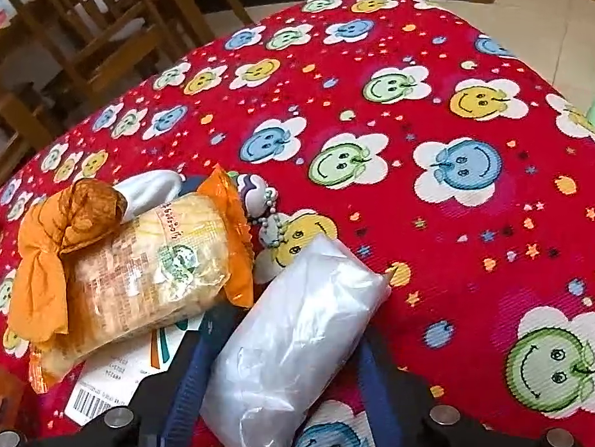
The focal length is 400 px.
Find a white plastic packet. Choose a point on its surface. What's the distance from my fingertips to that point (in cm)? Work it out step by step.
Where the fingertips would meet: pixel (288, 348), depth: about 12.9 cm
White plastic packet: pixel (299, 333), depth: about 10.4 cm
Ahead = object depth - fingertip depth = 10.4 - 12.9 = -2.5 cm
Right of the fingertips: about 0.3 cm
Down from the fingertips: about -1.1 cm
Distance = sqrt(ahead^2 + right^2 + down^2) = sqrt((-2.5)^2 + 0.3^2 + (-1.1)^2) = 2.7 cm
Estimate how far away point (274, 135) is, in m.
0.207
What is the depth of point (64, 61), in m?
0.926
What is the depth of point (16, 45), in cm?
83.6
